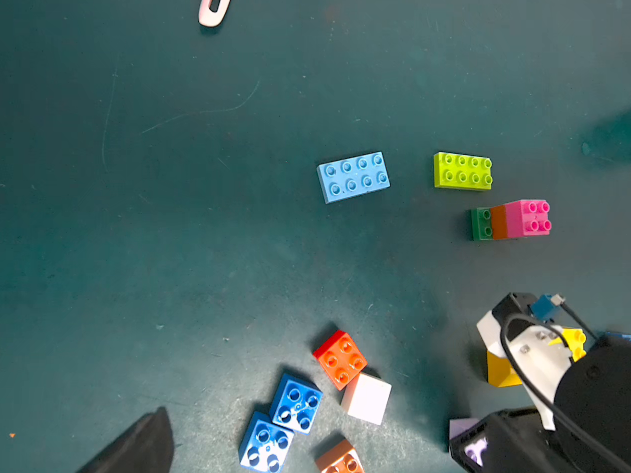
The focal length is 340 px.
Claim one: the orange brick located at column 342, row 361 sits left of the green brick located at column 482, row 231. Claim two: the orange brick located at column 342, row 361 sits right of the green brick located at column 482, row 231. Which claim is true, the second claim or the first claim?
The first claim
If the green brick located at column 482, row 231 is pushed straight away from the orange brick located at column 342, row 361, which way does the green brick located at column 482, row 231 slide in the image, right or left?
Right
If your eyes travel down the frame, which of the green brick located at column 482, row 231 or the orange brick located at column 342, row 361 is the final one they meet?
The orange brick
